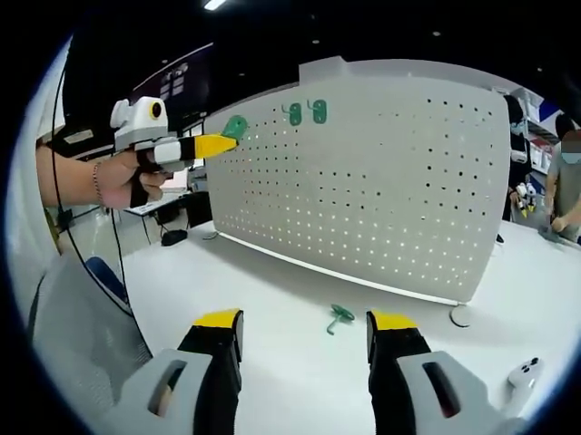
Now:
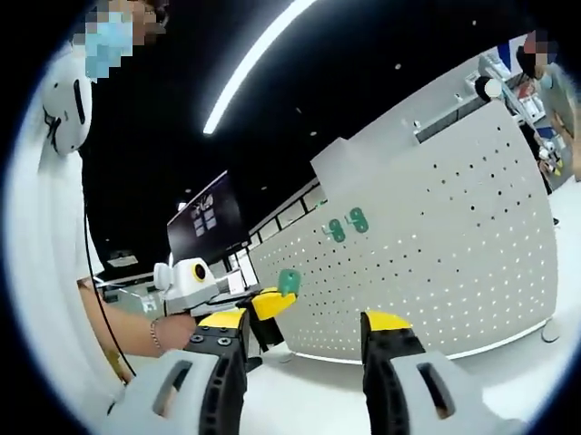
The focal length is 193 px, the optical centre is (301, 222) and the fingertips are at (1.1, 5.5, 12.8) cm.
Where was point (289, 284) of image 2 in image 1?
[234, 130]
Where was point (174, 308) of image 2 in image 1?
[121, 144]
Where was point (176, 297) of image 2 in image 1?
[126, 132]
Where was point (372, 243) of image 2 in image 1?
[323, 142]
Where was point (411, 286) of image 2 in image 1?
[344, 206]
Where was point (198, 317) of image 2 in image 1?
[140, 151]
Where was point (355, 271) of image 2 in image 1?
[298, 165]
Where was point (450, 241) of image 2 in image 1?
[396, 182]
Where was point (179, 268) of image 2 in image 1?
[138, 104]
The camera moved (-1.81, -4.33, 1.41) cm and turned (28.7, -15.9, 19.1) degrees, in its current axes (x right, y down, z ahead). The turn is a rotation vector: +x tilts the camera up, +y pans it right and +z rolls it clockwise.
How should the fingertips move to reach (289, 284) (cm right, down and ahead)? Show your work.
In image 1: (234, 130)
Lens distortion: too large to triangulate
Depth ~ 21.2 cm
Right of the camera ~ -1.3 cm
Down from the camera ~ 7.1 cm
Offset = (right, down, depth) - fingertips = (-1.3, 7.1, 21.2) - (1.1, 5.5, 12.8) = (-2.4, 1.6, 8.4) cm
Between the fingers? no
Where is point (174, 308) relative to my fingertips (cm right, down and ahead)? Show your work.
In image 1: (121, 144)
Lens distortion: too large to triangulate
Depth ~ 19.3 cm
Right of the camera ~ -16.6 cm
Down from the camera ~ 11.3 cm
Offset = (right, down, depth) - fingertips = (-16.6, 11.3, 19.3) - (1.1, 5.5, 12.8) = (-17.7, 5.8, 6.5) cm
Between the fingers? no
